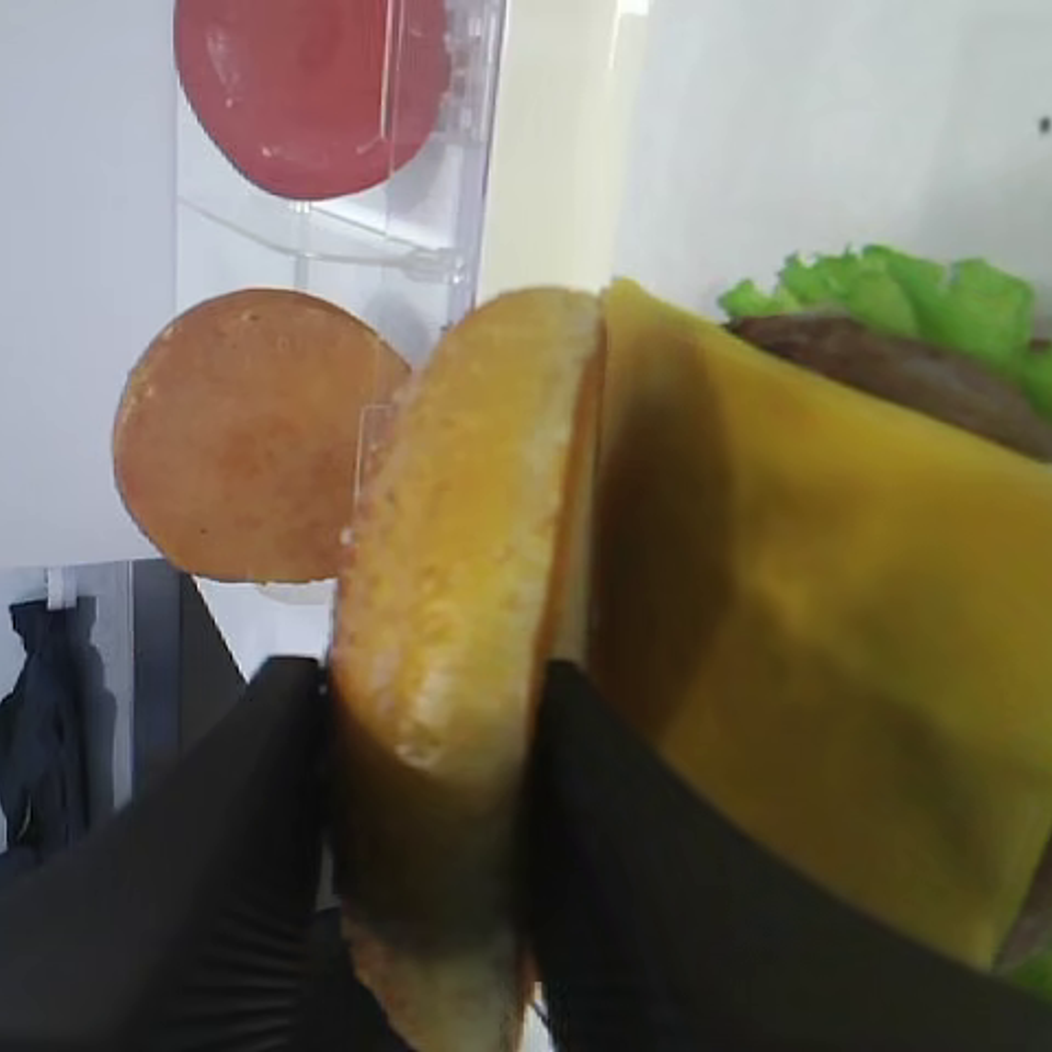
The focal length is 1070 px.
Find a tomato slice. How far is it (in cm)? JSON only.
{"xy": [307, 88], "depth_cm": 30.5}
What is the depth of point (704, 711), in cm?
15.2
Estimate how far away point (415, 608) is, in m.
0.10
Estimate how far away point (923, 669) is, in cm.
11.8
